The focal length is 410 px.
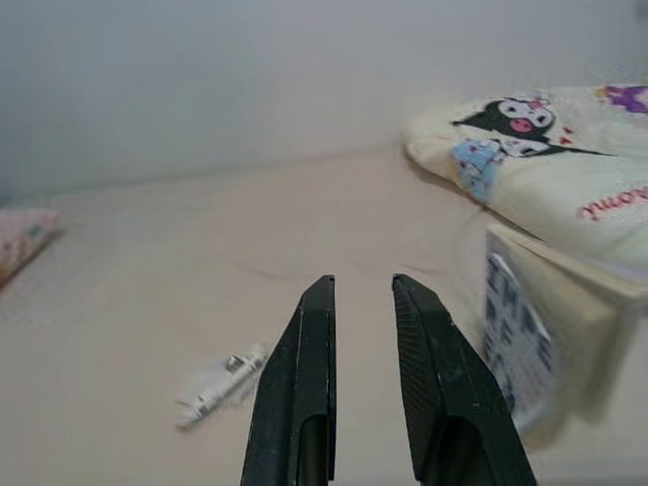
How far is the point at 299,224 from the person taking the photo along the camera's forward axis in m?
0.870

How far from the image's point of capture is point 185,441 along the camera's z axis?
0.501 meters

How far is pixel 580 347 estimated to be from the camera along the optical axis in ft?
1.045

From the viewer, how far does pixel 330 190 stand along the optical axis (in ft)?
3.167

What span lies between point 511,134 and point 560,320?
2.238ft

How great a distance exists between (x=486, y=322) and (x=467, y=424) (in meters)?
0.465

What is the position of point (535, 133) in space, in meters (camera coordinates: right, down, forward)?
(0.458, -0.234, 0.899)

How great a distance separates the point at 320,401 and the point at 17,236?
1072mm

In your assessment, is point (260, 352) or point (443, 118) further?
point (443, 118)

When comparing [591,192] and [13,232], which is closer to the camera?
[591,192]

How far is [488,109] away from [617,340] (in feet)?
2.533

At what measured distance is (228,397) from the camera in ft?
1.769

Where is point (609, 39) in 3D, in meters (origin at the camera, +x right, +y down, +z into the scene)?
(0.661, -0.468, 0.960)

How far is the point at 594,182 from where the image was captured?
0.624 m

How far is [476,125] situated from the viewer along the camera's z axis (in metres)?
0.934

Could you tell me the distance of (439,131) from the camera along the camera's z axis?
924 mm

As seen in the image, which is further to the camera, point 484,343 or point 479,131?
point 479,131
